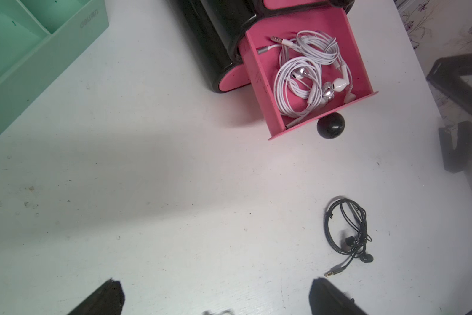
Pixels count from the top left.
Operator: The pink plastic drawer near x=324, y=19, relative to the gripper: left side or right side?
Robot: Right.
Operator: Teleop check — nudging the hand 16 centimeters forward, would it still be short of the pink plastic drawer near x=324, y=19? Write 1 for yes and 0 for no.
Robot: 1
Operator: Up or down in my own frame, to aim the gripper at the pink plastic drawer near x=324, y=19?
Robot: Up.
